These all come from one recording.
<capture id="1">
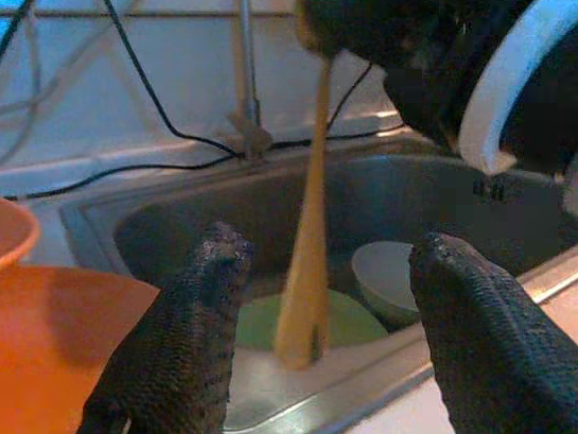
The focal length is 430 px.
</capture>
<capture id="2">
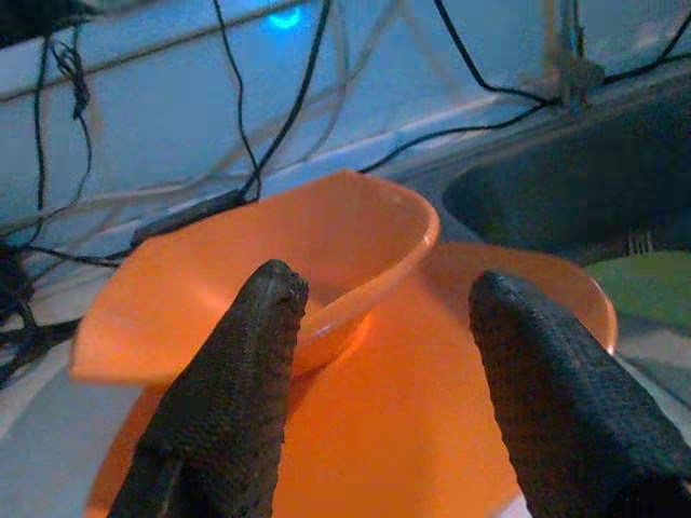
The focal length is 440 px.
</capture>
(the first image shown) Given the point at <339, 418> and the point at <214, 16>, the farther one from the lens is the point at <214, 16>.
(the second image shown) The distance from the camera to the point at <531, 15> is 20 in.
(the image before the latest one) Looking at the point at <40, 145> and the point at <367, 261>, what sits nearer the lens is the point at <40, 145>.
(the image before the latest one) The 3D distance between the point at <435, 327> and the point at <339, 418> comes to 5 in.
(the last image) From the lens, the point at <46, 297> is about 19 in away.
